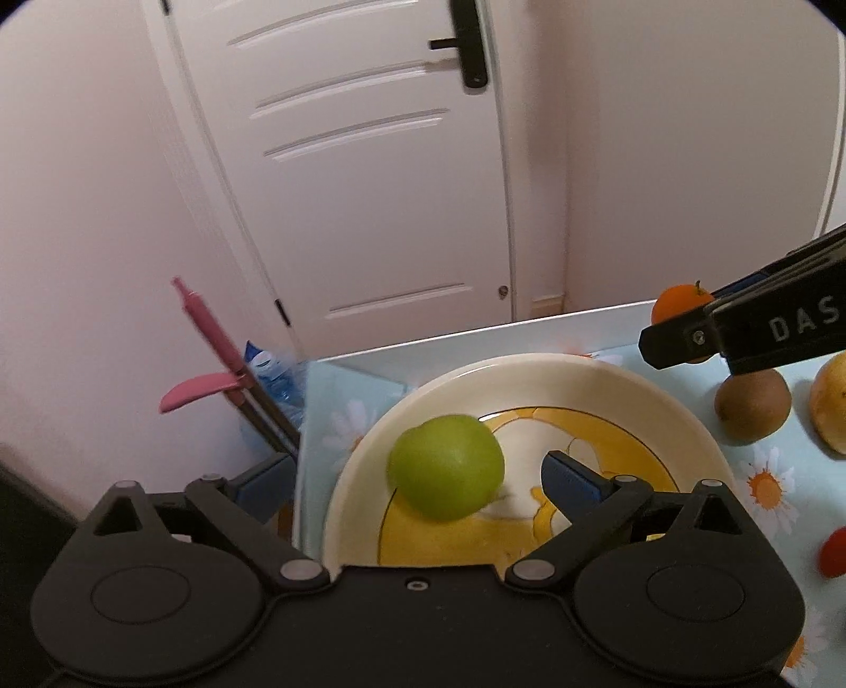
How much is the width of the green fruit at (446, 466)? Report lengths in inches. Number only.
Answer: 2.2
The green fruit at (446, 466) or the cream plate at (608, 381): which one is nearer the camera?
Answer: green fruit
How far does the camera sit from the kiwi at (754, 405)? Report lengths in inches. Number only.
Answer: 6.8
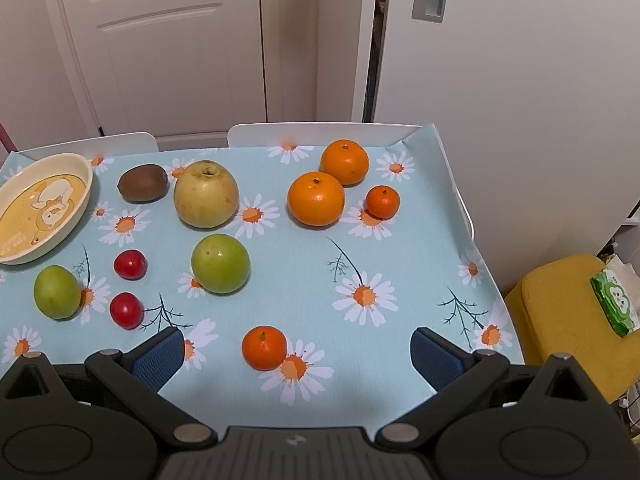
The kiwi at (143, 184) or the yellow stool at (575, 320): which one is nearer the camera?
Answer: kiwi
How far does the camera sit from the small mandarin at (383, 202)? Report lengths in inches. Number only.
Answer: 14.8
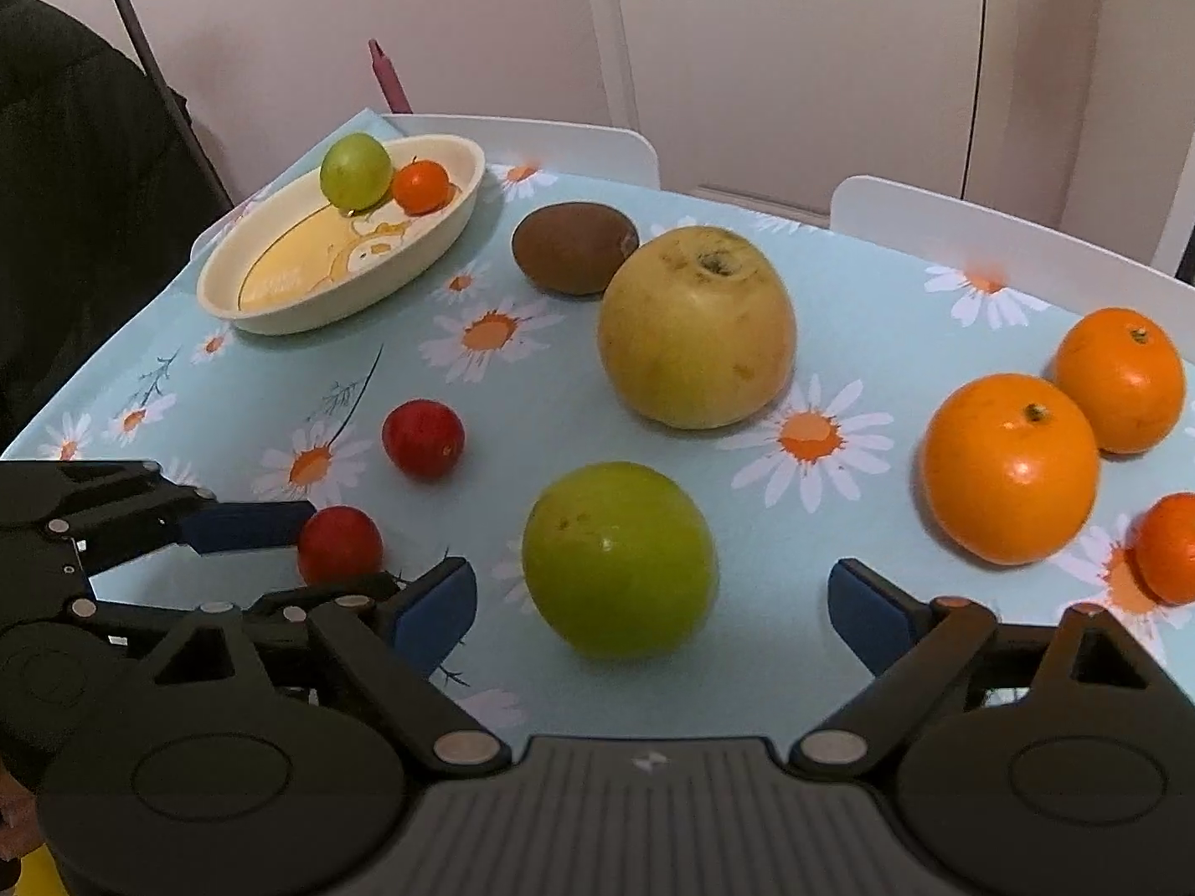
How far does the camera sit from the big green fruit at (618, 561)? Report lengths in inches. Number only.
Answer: 5.8
